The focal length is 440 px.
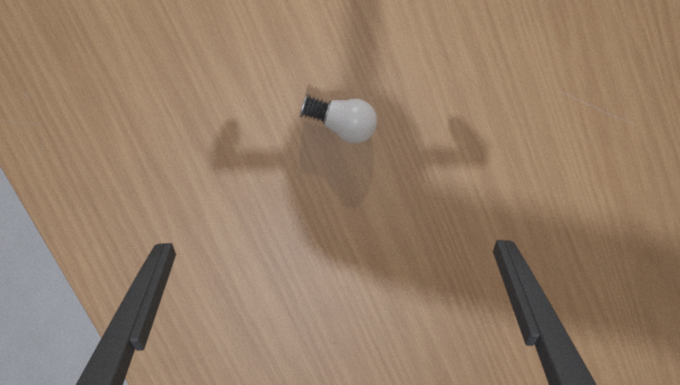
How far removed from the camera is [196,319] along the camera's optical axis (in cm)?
23.0

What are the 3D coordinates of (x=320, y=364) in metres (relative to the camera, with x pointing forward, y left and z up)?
(0.237, 0.011, -0.092)

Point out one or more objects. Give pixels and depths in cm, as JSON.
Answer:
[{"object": "bulb", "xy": [342, 117], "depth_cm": 19.7}]

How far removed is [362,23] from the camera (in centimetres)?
20.8

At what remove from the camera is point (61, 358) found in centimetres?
112.6

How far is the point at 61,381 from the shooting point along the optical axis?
113.7 centimetres

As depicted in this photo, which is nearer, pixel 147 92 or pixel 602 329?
pixel 147 92

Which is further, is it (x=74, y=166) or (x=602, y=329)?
(x=602, y=329)

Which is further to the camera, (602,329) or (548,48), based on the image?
(602,329)

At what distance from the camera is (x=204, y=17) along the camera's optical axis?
8.05 inches

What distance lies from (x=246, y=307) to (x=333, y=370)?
5.9 centimetres

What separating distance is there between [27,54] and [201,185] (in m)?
0.10

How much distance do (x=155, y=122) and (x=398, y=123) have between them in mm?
117

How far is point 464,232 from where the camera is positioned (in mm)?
227

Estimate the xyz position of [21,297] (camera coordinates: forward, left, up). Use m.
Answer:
(1.094, 0.787, -0.259)

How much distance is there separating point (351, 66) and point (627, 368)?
0.729ft

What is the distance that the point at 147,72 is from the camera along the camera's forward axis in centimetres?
20.8

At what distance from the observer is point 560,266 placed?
233mm
